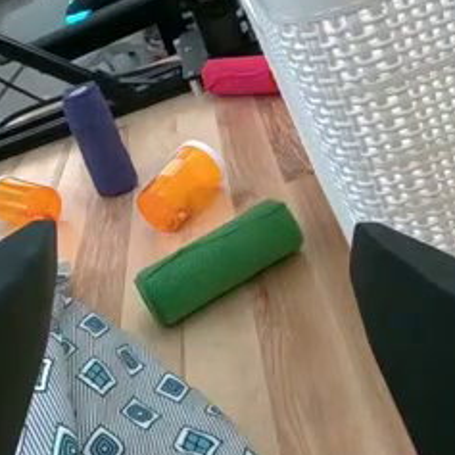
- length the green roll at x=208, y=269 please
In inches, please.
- It measures roughly 4.2 inches.
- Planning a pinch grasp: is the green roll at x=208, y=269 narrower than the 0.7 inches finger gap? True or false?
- False
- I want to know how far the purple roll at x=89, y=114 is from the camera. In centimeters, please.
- Roughly 55.1 centimeters from the viewpoint.
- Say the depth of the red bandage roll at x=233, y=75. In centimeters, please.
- 68.0 centimeters, roughly.
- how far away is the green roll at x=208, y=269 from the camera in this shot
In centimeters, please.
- Close to 38.4 centimeters.
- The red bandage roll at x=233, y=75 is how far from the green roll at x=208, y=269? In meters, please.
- About 0.336 meters, straight-line.
